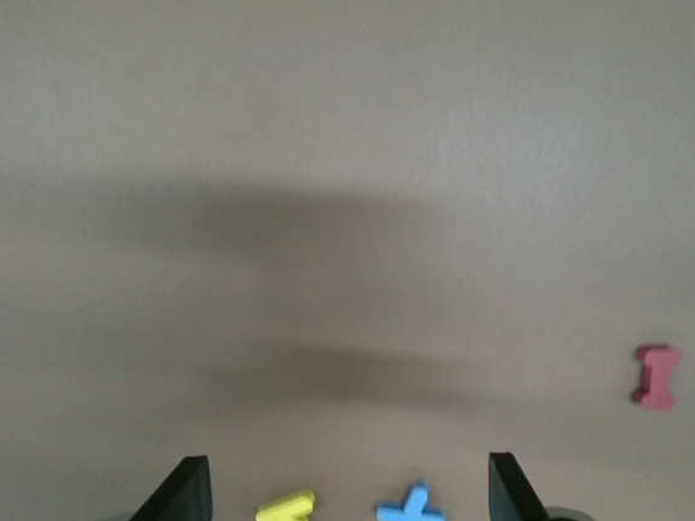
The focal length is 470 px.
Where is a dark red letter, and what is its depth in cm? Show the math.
Location: (656, 377)
Opposite edges: (653, 410), (658, 345)
Span in the image = √((658 − 653)² + (410 − 345)²) = 65 px
Physical span ≈ 3.4 cm
Distance from the camera = focal length × physical span / span in the image = 470 × 3.4 / 65 = 24.6 cm
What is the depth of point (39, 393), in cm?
25.5
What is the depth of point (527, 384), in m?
0.247
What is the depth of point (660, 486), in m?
0.258
